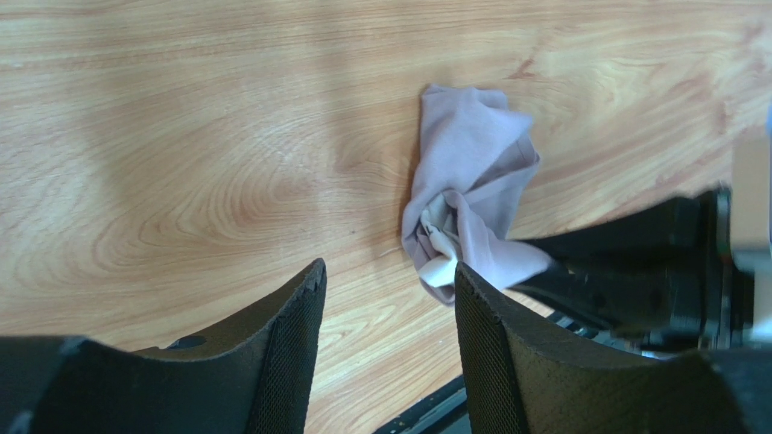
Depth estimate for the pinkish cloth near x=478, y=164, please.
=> 22.3 cm.
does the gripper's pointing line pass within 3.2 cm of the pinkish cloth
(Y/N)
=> N.
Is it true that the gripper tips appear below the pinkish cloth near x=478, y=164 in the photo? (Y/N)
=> Y.
